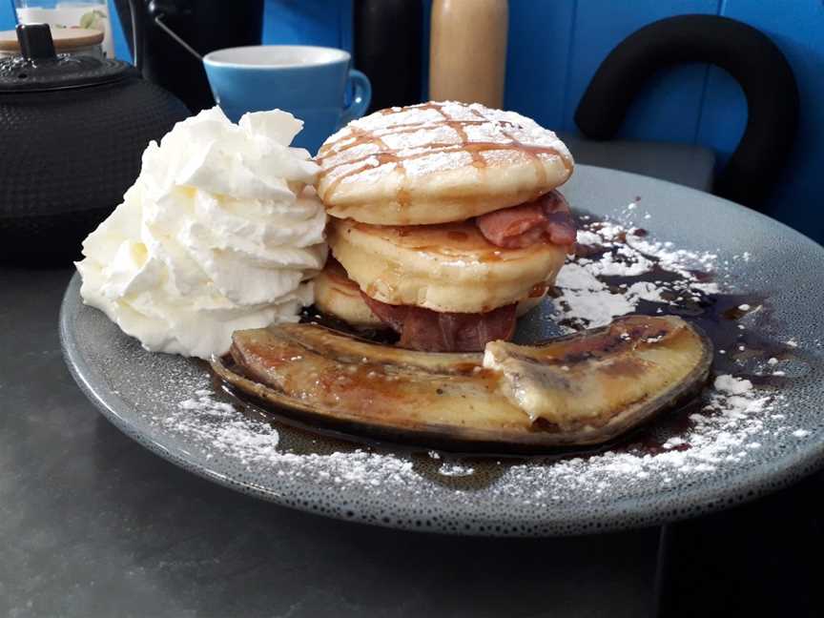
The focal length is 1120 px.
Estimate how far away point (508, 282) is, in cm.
42.0
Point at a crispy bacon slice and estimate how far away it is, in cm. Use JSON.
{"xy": [444, 326], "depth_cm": 43.1}
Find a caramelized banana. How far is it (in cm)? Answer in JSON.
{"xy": [475, 384], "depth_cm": 37.7}
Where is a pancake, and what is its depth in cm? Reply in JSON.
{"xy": [438, 165], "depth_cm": 41.7}
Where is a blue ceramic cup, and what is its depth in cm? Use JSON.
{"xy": [289, 85], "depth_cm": 61.9}
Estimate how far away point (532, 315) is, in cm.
46.3
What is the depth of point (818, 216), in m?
0.83
